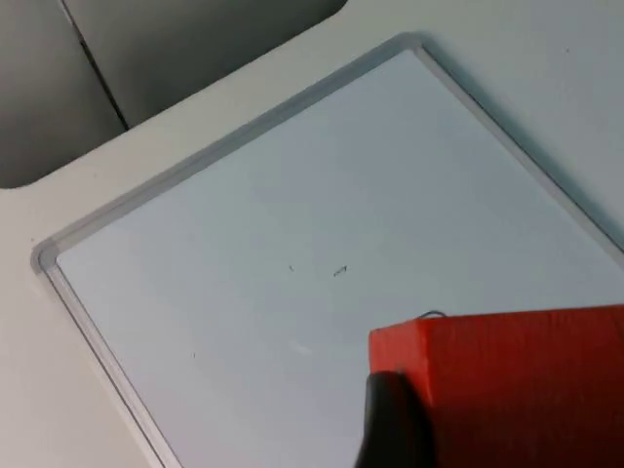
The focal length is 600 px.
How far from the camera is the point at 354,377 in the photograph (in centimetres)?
44.6

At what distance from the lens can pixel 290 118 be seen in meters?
0.54

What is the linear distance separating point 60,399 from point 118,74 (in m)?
0.28

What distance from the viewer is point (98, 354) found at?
45.4 centimetres

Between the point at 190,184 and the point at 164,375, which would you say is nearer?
the point at 164,375

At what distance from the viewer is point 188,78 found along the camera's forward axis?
0.60m

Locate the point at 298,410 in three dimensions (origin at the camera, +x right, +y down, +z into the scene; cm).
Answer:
(-1.2, 12.1, 43.8)

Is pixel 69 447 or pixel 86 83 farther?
pixel 86 83

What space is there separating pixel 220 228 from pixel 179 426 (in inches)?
6.20

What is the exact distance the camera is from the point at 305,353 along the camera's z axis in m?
0.45

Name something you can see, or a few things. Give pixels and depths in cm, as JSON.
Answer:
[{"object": "grey wall", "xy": [147, 58], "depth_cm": 54.8}, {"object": "orange cube", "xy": [507, 391], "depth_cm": 11.0}, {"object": "whiteboard", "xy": [293, 195], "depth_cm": 50.6}]

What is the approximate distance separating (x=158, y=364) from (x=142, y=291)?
0.06 metres

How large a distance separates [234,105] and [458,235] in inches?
9.13

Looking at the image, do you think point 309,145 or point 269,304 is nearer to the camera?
point 269,304

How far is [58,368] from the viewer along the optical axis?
1.487 ft

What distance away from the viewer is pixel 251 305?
46.8 cm

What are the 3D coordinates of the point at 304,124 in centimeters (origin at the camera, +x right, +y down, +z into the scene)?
(-1.0, -10.8, 53.4)

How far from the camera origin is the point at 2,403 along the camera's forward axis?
1.455ft
